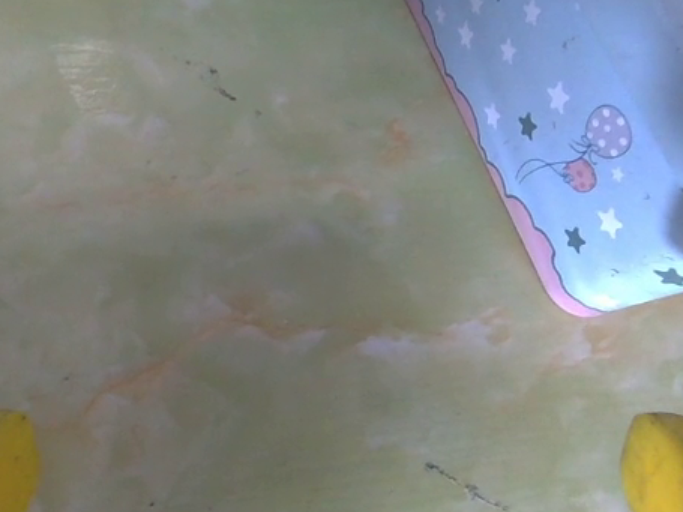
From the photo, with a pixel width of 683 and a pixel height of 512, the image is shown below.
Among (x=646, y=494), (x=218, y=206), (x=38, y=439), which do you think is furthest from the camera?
(x=218, y=206)

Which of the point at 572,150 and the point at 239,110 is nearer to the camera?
the point at 572,150

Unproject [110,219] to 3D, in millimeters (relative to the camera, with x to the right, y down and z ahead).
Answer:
(-58, -9, 146)

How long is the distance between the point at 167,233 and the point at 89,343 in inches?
1.26

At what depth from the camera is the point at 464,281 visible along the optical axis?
0.530ft

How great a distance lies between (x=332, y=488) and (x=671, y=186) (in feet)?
0.321

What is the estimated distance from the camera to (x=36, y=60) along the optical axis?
0.500ft

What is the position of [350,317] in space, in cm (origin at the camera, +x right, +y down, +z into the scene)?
(0.2, 1.6, 15.3)

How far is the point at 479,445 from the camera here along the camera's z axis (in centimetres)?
15.1

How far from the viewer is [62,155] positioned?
148 mm

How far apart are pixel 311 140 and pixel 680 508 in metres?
0.117

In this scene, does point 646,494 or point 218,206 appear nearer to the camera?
point 646,494

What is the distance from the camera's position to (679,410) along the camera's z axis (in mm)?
165

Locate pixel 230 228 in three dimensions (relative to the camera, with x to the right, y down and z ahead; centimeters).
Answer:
(-2.9, -0.7, 15.2)

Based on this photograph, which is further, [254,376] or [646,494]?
[254,376]

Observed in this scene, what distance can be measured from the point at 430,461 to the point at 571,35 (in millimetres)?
103

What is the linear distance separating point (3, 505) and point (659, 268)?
12.7cm

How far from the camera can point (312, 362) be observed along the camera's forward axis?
14.8cm

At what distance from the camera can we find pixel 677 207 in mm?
112

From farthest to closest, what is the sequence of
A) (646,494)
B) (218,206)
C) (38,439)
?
1. (218,206)
2. (38,439)
3. (646,494)

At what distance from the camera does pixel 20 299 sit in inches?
5.40

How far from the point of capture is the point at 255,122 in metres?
0.161
